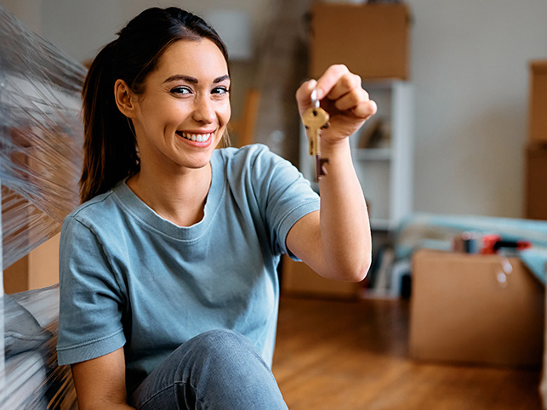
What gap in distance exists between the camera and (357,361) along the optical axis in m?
2.24

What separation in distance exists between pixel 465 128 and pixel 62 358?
3.30 m

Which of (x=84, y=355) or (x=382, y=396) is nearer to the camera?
(x=84, y=355)

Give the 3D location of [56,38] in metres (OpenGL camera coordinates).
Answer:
(-1.17, 0.90, -3.53)

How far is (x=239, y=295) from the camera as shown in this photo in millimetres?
995

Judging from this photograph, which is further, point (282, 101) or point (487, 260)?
point (282, 101)

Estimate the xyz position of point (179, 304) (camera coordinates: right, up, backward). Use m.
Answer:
(-0.14, -0.15, -0.97)

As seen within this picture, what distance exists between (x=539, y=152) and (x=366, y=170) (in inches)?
40.1

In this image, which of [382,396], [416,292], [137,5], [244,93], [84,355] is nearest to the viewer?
[84,355]

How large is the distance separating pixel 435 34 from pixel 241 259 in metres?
3.18

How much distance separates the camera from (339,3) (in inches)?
136

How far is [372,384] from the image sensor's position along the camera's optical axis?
1962mm

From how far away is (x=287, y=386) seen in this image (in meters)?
1.97

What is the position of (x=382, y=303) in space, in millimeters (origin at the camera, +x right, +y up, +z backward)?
(556, -501, -3340)

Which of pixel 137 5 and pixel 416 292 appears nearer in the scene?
pixel 416 292

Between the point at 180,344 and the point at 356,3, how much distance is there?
2901 mm

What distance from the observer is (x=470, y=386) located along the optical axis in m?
1.95

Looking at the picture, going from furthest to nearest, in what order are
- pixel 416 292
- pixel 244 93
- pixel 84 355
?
pixel 244 93 → pixel 416 292 → pixel 84 355

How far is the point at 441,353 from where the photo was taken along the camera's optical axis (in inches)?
86.6

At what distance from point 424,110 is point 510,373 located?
2121mm

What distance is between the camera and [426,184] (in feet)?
12.8

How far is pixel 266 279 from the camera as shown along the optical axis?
103 cm

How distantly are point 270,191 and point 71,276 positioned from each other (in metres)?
0.32
